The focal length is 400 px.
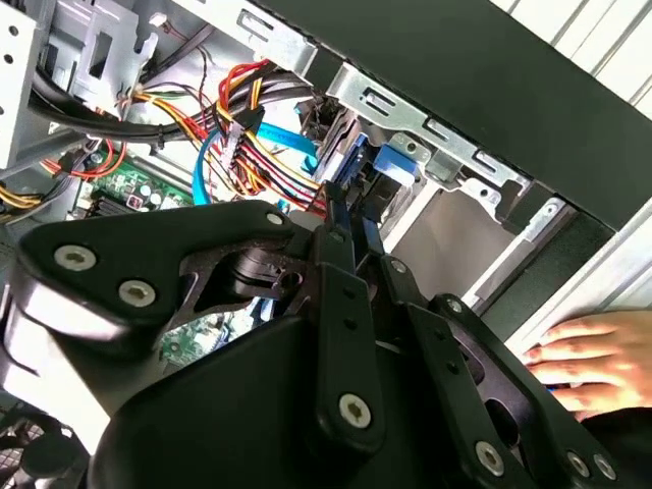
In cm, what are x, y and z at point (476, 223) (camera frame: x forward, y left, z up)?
(23.0, -8.7, 1.1)

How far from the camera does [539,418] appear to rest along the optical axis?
8.8 cm

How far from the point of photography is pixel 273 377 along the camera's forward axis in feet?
0.235

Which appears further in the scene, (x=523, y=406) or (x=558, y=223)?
(x=558, y=223)

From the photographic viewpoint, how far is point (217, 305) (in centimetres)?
10.4

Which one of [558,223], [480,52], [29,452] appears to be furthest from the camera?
[29,452]

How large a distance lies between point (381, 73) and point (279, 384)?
10.3cm

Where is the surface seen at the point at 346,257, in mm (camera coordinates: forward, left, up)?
(112, -6, -4)

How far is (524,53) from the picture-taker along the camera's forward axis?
0.126 m

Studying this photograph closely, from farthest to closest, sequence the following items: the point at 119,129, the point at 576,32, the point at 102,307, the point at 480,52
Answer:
the point at 576,32
the point at 119,129
the point at 480,52
the point at 102,307

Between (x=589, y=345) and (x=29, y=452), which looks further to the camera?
(x=589, y=345)

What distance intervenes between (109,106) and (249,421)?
249 mm

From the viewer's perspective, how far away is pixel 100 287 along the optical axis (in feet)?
0.215

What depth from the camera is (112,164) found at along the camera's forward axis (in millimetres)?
305

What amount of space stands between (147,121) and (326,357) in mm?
294

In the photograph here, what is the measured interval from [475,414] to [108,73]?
0.265 m

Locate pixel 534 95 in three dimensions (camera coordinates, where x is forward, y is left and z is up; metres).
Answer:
(0.132, -0.069, 0.048)

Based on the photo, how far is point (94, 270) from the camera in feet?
0.222

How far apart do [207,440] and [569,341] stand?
41.5cm

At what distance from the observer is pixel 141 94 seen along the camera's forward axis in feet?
0.830

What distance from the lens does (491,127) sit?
5.39 inches
